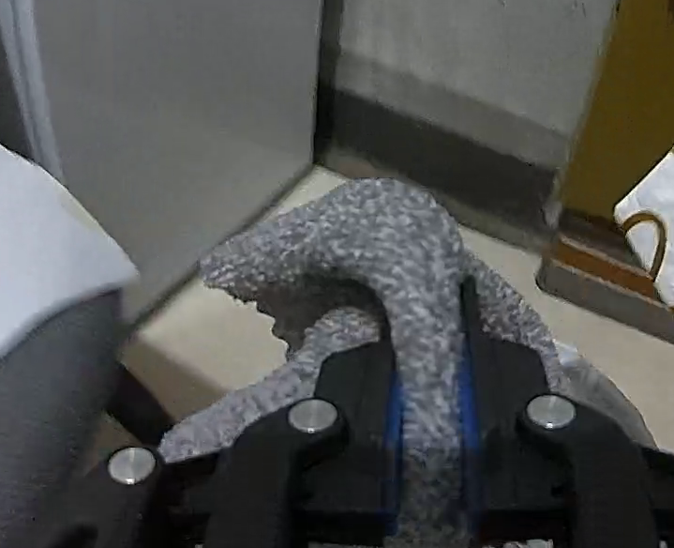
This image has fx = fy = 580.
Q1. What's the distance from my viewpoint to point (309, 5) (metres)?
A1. That's 0.790 m.

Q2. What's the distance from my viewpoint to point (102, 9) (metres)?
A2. That's 0.482 m.

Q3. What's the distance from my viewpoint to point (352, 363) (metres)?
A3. That's 0.096 m.

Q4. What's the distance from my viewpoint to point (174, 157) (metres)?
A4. That's 0.688 m.

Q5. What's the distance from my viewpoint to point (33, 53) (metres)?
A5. That's 0.448 m.

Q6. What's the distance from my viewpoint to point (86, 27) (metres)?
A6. That's 0.476 m.

